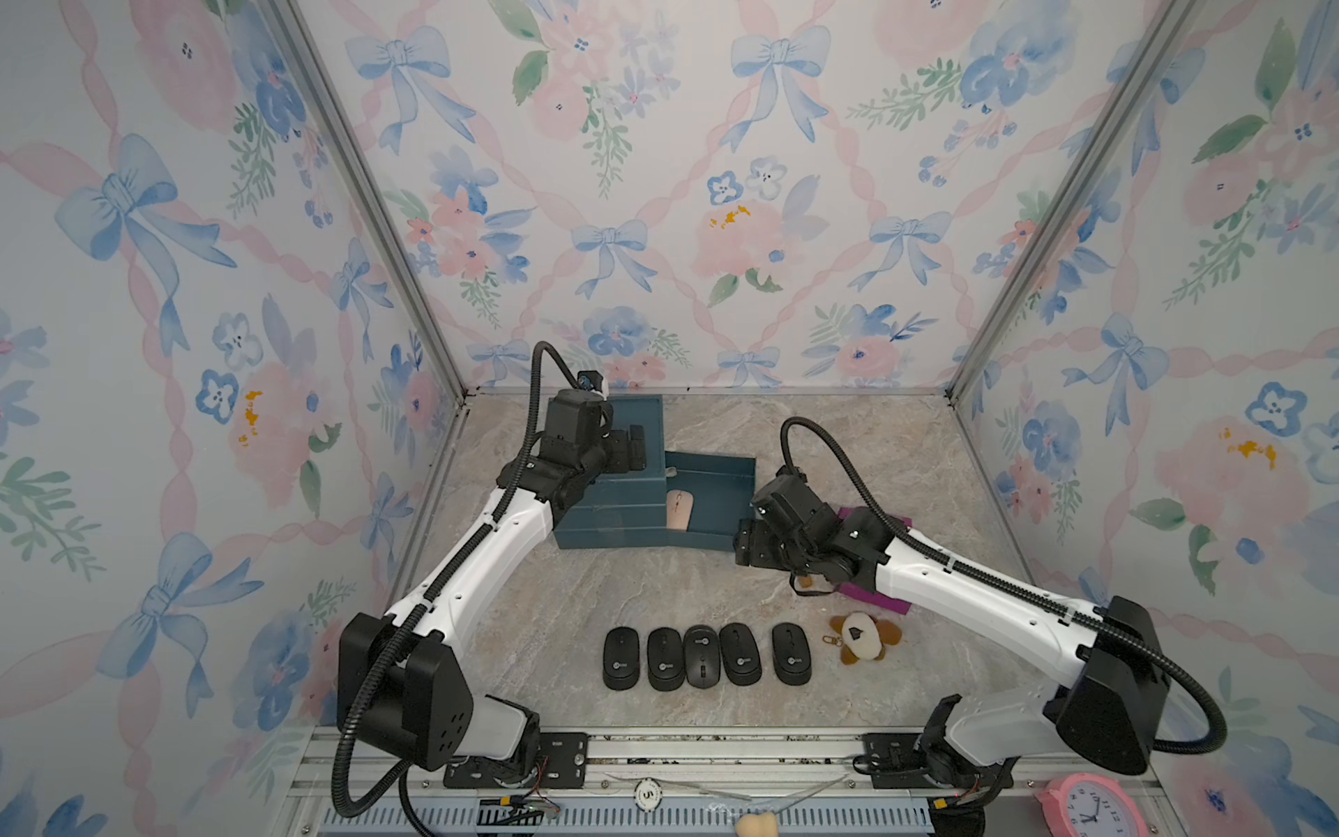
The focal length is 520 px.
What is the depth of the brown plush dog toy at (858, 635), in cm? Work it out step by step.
Actual size ≈ 8.4 cm
Endpoints: (840, 653), (876, 617)
Size in the image = √((876 - 840)² + (653 - 617)²) = 51 px
Distance from the camera = focal length × actual size / size in the image = 520 × 8.4 / 51 = 85.6 cm
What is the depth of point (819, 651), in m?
0.854
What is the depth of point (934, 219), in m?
0.952
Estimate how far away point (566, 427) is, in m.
0.614
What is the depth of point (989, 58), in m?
0.768
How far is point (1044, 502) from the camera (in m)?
0.981
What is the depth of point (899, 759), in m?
0.753
